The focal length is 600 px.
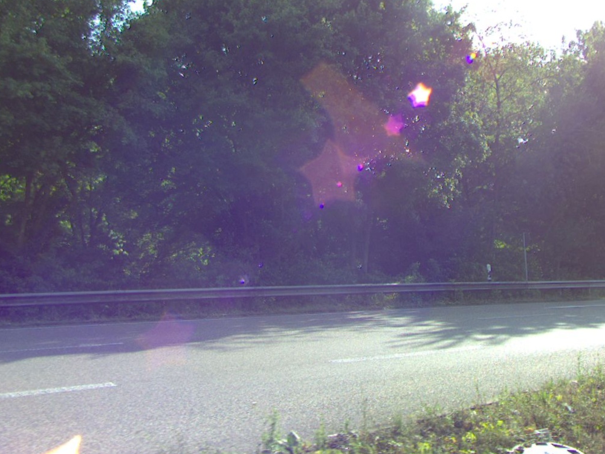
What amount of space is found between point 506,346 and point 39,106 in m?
12.3

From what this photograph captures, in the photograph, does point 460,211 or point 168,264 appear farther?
point 460,211

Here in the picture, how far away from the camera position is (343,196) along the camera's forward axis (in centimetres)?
2194

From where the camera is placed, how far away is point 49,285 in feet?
53.4

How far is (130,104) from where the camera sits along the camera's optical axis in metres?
16.9

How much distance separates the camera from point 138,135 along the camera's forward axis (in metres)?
17.8

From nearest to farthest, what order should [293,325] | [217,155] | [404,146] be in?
[293,325] < [217,155] < [404,146]

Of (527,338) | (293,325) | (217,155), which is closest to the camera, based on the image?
(527,338)

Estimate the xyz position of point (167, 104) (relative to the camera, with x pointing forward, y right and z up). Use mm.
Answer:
(18414, -4219, 3642)

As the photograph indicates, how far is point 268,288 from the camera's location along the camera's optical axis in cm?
1719

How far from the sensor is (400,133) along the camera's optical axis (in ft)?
74.9

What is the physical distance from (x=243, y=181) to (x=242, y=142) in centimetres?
146

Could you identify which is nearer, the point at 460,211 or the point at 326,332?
the point at 326,332

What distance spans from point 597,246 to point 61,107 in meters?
29.0

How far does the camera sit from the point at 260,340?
32.6 feet

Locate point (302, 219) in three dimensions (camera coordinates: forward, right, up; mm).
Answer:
(23239, -33, 274)

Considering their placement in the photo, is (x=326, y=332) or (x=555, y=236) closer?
(x=326, y=332)

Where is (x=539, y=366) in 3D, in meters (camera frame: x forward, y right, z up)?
(7.13, 2.80, -1.59)

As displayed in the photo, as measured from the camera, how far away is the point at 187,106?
19459mm

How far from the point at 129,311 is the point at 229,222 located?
749 centimetres

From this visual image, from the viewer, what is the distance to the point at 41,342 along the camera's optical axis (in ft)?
31.6

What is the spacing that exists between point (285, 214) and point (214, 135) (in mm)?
3797

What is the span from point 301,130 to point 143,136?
511 cm
